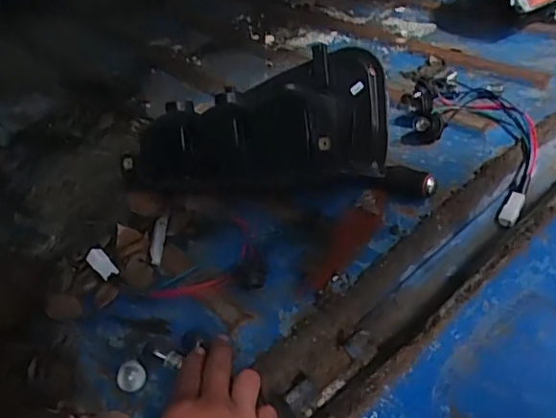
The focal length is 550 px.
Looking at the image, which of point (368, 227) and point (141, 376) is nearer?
point (141, 376)

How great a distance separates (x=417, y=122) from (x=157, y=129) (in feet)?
1.02

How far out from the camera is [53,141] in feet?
2.83

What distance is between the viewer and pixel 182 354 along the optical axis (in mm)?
496

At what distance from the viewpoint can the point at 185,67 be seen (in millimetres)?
975

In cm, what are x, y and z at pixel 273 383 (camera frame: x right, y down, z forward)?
(-0.4, 15.4, 48.5)

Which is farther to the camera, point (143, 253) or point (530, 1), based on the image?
point (530, 1)

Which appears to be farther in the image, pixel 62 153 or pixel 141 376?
pixel 62 153

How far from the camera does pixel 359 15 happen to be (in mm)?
998

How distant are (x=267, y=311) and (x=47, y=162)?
48.4cm

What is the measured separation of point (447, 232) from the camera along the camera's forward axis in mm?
579

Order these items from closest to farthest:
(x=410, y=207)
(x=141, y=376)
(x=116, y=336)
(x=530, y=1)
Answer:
(x=141, y=376)
(x=116, y=336)
(x=410, y=207)
(x=530, y=1)

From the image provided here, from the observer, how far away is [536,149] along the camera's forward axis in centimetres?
63.5

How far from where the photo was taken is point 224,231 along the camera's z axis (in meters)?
0.62

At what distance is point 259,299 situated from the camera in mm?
537

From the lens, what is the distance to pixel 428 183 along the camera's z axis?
0.57 meters

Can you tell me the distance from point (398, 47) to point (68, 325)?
0.64m

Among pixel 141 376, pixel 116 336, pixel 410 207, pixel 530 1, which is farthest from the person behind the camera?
pixel 530 1

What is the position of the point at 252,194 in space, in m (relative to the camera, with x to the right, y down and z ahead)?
(-0.028, -0.017, 0.615)

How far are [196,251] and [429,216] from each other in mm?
256

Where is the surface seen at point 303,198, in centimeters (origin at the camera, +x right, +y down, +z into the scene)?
(2.7, -1.1, 58.9)

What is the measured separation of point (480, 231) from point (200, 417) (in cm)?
37.1

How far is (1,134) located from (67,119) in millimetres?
104
